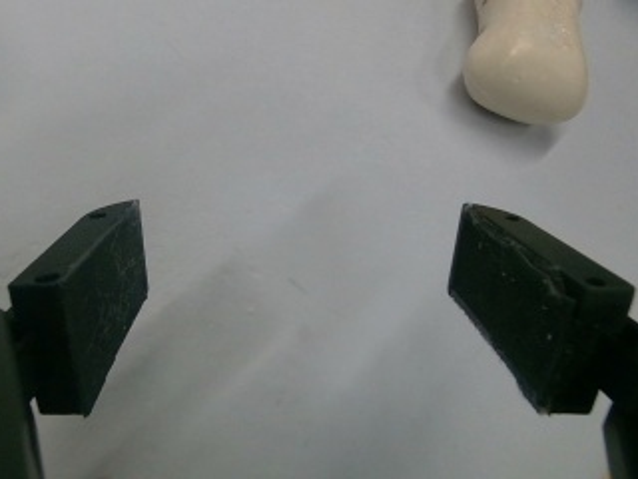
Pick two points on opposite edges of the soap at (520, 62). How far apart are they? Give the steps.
Physical size ~ 4.5 cm
Opposite edges: (465, 62), (585, 62)
Apparent size = 585 - 465 = 120 px
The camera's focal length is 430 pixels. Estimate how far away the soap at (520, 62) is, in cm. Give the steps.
Depth = focal length * physical size / apparent size = 430 * 4.5 / 120 = 16.1 cm
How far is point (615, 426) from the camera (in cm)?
6.8
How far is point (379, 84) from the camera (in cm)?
18.7
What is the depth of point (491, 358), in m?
0.146
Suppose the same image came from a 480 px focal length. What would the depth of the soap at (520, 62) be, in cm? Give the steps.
Depth = focal length * physical size / apparent size = 480 * 4.5 / 120 = 18.0 cm
